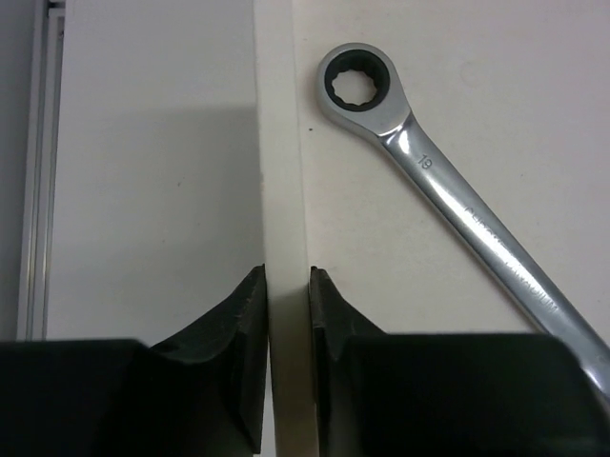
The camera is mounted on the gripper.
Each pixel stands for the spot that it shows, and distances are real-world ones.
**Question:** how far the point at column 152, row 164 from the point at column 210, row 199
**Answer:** roughly 0.076 m

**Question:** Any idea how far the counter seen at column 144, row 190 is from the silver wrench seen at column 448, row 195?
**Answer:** roughly 0.345 m

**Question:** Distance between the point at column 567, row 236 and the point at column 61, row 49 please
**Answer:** roughly 0.537 m

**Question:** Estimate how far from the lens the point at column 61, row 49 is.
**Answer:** roughly 0.438 m

